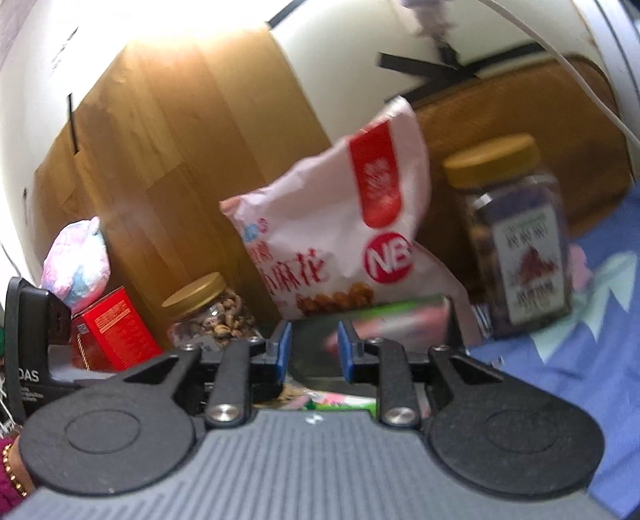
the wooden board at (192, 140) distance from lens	0.340 metres
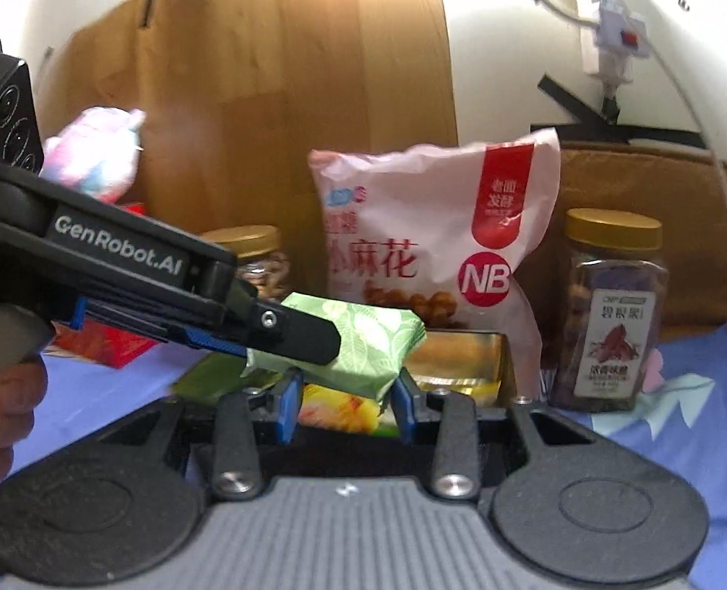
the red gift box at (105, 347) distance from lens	0.379 metres
